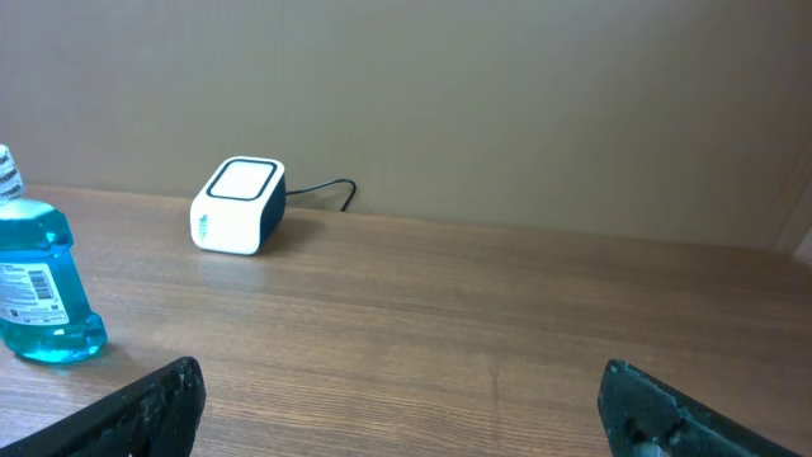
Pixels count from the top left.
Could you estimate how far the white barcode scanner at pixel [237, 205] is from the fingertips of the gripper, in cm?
44.9
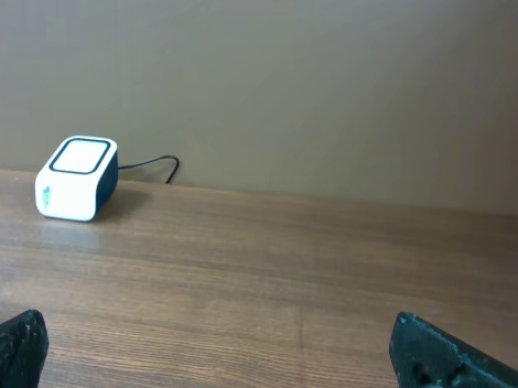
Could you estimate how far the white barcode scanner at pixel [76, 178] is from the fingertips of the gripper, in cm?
44.9
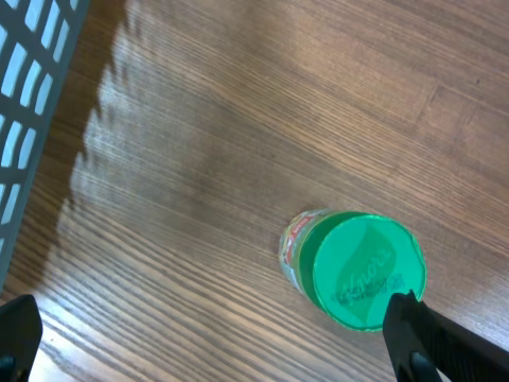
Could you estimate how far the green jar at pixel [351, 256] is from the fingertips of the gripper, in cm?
12.4
